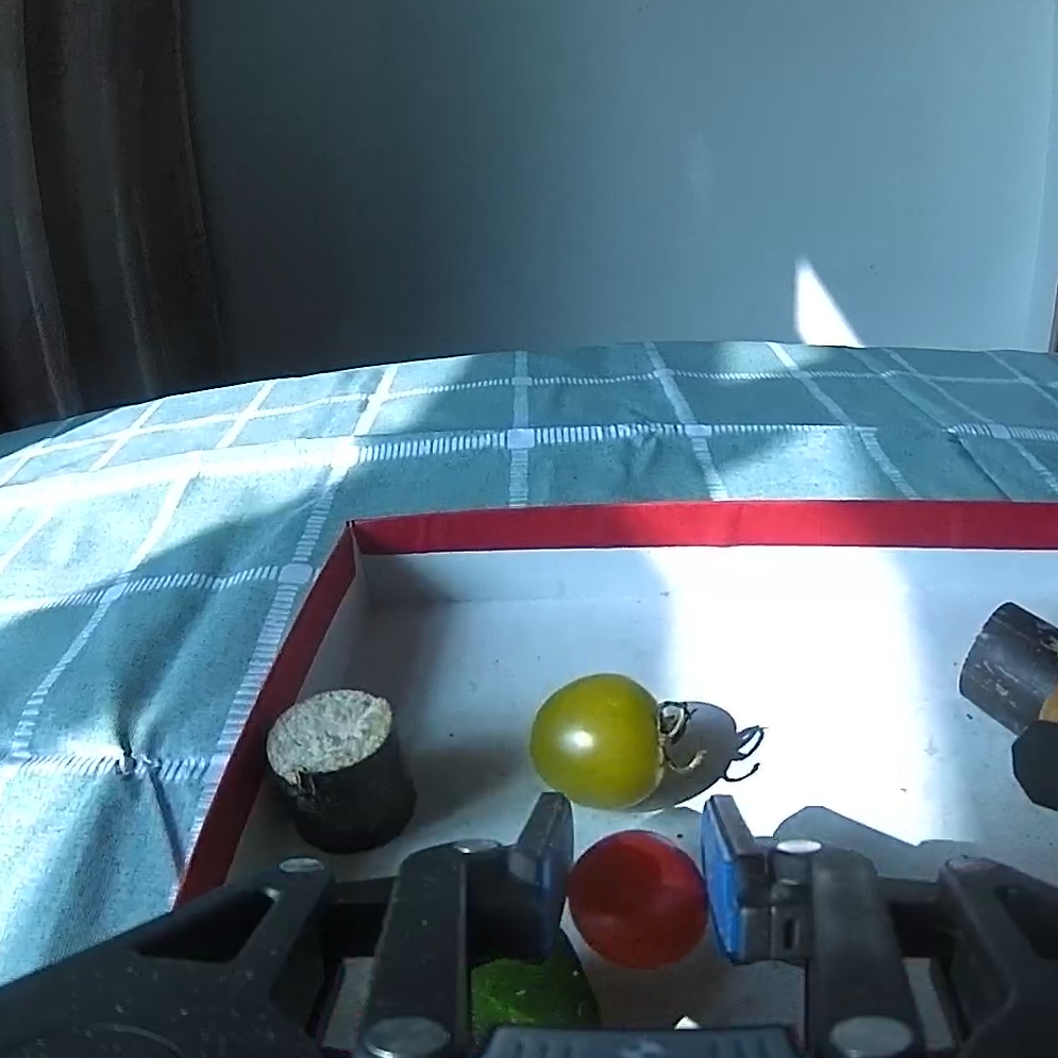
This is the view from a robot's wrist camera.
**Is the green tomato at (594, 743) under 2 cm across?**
no

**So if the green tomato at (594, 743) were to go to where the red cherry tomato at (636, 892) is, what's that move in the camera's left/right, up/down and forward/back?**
1.0 cm to the right, 1.8 cm down, 5.4 cm back

